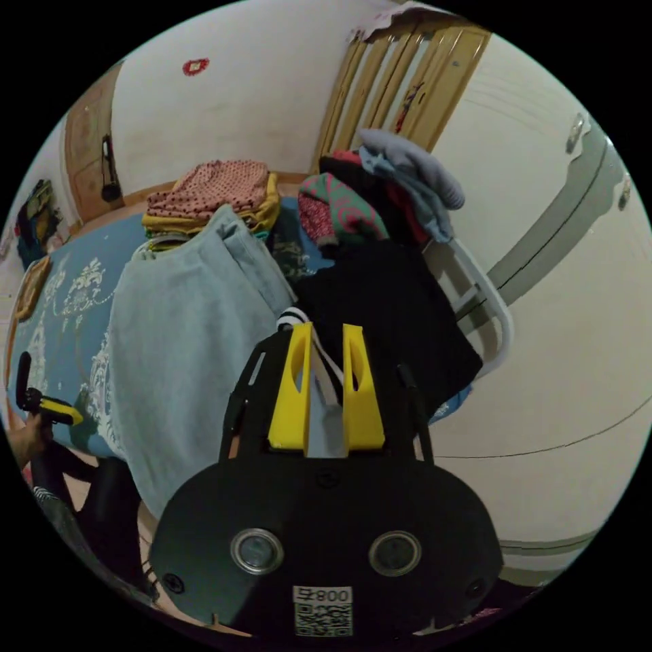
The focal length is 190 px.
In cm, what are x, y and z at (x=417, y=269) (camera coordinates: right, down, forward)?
(27.6, -18.6, 51.2)

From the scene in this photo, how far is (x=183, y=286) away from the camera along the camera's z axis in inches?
11.82

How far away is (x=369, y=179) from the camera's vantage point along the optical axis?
50.4 cm

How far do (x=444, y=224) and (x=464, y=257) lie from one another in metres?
0.141

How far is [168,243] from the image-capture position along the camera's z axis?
407mm

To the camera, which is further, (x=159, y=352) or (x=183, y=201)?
(x=183, y=201)

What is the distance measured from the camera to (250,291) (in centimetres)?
31.7

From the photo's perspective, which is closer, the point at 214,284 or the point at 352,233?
the point at 214,284

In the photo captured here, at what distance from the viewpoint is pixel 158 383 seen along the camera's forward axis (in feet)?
0.730

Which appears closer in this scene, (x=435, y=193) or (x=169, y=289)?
(x=169, y=289)

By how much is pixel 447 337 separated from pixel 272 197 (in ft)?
2.241

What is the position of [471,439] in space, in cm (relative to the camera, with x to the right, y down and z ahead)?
(71.8, 52.3, 67.9)

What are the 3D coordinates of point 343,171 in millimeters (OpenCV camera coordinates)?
(73, -599, 566)

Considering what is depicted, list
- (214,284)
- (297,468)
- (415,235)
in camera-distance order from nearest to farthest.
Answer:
(297,468) < (214,284) < (415,235)

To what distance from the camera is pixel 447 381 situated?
1.519ft

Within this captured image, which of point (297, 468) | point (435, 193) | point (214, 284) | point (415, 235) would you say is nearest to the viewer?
point (297, 468)

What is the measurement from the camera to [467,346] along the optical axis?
520 mm

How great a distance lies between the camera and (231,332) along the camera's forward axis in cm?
29.8

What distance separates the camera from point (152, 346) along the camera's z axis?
23.5 cm

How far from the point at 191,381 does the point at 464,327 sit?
961 mm

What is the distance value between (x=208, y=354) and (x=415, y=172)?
2.257 feet

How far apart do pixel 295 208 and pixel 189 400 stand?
98.2 centimetres

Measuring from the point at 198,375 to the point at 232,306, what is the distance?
0.423 ft
